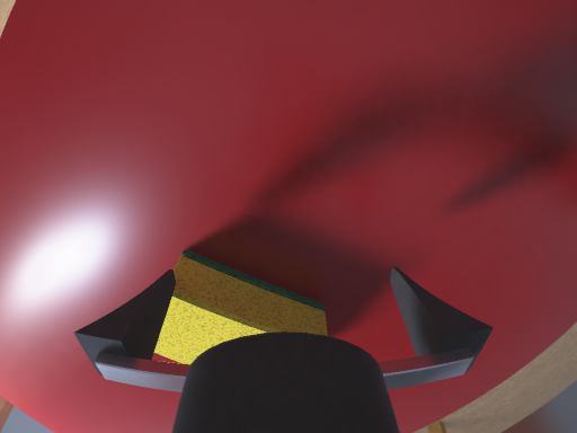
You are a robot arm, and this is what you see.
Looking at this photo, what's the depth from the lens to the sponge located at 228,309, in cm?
14.4 cm.

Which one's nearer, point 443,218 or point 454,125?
Point 454,125.

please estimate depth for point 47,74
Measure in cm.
11.5 cm.

